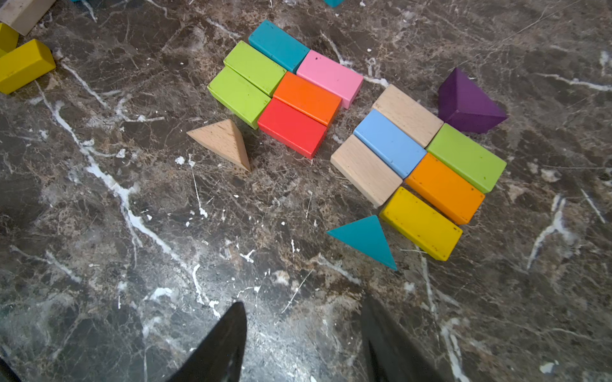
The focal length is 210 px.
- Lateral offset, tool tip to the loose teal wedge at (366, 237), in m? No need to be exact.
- right 0.04 metres
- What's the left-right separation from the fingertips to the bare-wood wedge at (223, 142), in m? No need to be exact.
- left 0.07 metres
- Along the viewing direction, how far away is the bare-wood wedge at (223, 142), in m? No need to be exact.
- roughly 0.18 metres
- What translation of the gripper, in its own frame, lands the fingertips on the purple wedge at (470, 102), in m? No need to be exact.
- right 0.14 metres, then up 0.07 metres, then forward 0.13 metres
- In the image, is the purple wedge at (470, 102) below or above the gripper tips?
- above
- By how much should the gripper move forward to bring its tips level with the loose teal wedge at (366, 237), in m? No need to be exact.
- roughly 0.07 metres
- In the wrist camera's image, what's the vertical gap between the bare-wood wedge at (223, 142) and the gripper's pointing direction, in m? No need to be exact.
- up 0.04 metres
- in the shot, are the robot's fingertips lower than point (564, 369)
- no
